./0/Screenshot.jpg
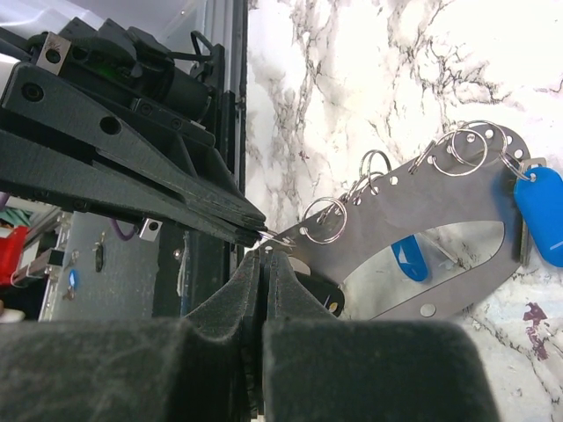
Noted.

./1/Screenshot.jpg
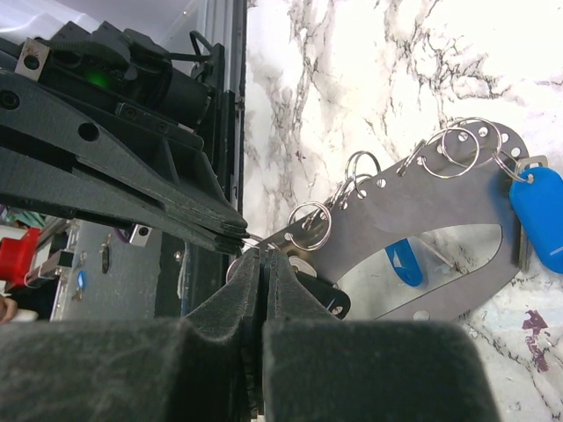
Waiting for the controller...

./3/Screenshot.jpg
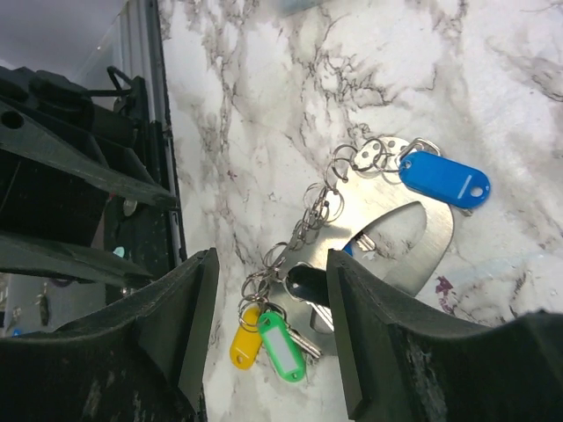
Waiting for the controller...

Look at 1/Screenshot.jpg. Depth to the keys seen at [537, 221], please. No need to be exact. 14 cm
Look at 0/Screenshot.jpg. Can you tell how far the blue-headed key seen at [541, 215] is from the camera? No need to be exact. 15 cm
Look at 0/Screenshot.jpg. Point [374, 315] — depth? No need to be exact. 22 cm
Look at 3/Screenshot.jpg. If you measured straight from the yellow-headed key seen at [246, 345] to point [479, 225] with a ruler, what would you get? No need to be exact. 18 cm
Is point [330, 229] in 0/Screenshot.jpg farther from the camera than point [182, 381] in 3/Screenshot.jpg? Yes
